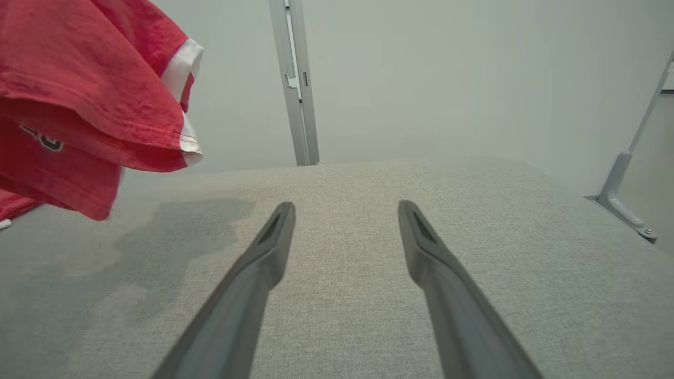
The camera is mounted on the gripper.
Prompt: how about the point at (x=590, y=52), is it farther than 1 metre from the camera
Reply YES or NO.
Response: NO

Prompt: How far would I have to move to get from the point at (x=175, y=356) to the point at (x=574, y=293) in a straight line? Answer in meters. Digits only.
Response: 0.296

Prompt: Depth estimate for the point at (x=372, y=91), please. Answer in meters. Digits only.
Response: 0.660

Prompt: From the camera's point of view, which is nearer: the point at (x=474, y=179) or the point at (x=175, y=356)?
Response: point at (x=175, y=356)

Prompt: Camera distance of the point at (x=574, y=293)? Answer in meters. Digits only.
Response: 0.216

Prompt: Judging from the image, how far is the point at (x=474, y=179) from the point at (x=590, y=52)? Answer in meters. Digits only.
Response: 0.579

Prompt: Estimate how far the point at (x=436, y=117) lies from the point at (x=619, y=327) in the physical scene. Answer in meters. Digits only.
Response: 0.585

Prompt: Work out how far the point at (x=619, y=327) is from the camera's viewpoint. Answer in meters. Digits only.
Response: 0.187

